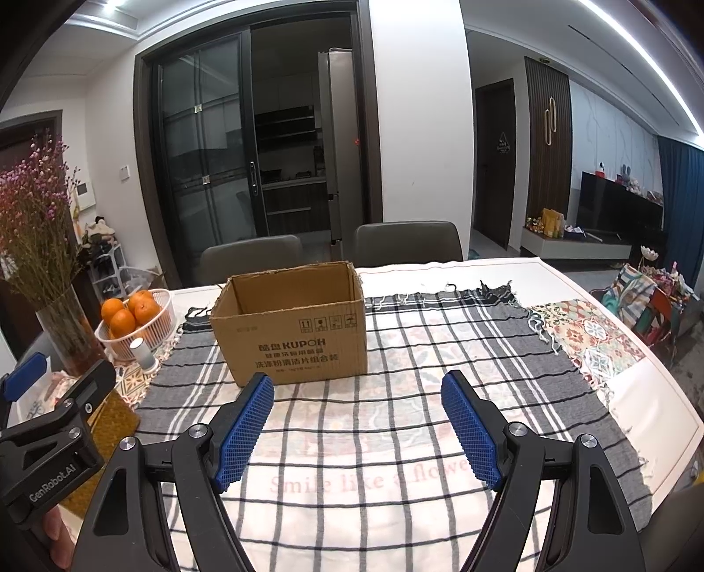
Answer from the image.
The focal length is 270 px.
Input: The open brown cardboard box near 291,326 or the small white bottle near 143,352, which one's closer?
Output: the open brown cardboard box
Input: Who's closer to the camera, pixel 175,259 or pixel 292,236?
Output: pixel 292,236
Input: How much distance separates the camera from pixel 181,413?
Output: 37.8 cm
Input: farther from camera: pixel 543,166 than pixel 246,495? Answer yes or no.
Output: yes
Input: Does pixel 520,137 appear deeper in the image than pixel 320,159? Answer yes or no.
Output: no
